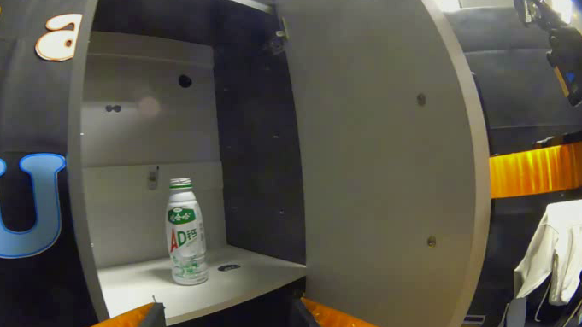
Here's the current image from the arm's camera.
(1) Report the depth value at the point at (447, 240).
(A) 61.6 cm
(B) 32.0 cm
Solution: B
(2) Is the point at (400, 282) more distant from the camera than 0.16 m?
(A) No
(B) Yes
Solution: B
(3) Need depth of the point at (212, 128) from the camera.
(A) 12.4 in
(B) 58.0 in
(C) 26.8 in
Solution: C
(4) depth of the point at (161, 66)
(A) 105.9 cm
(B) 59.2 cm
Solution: B
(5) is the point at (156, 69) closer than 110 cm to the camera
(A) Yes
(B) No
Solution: A
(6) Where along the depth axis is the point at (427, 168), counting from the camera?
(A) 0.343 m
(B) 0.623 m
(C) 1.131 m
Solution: A
